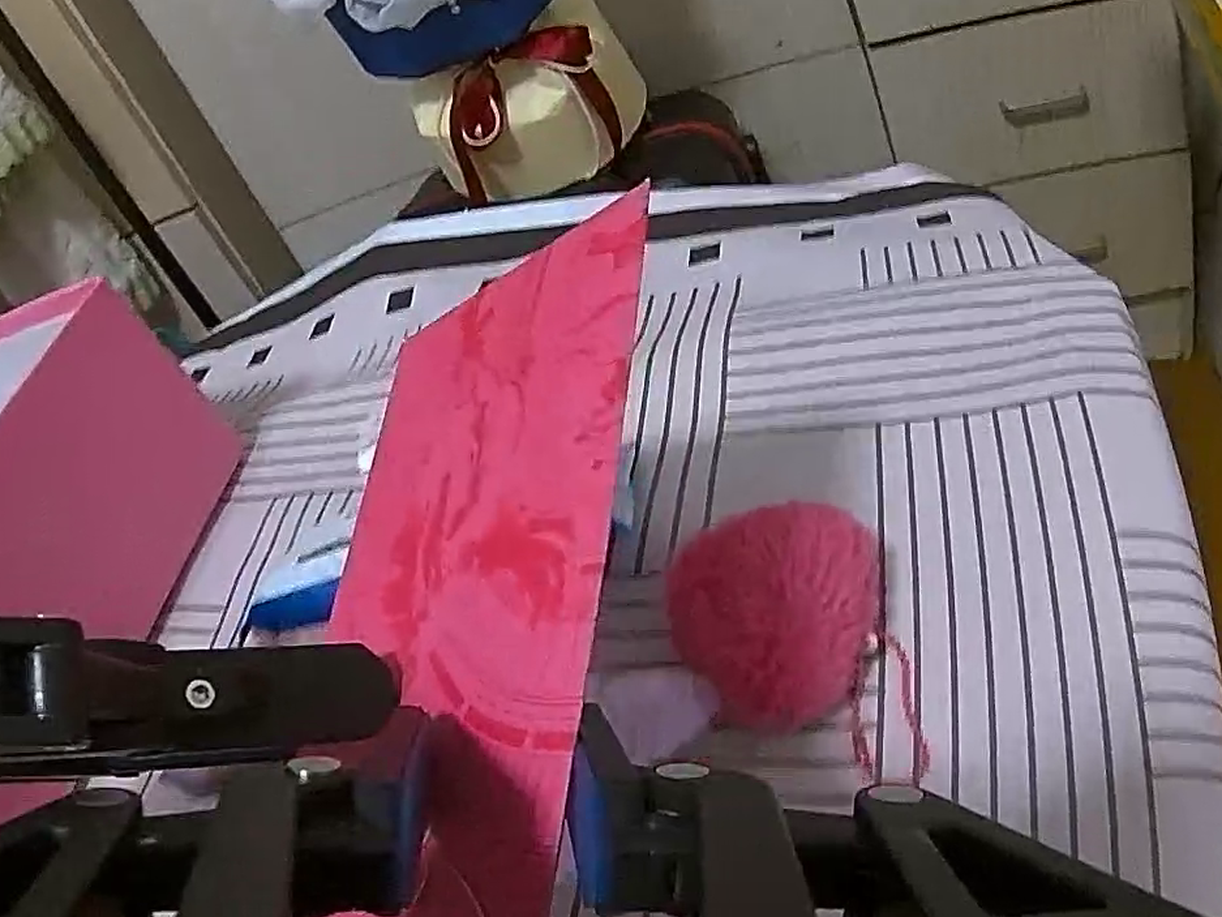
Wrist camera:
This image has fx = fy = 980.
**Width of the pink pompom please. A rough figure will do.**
0.06 m

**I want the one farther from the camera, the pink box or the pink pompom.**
The pink box

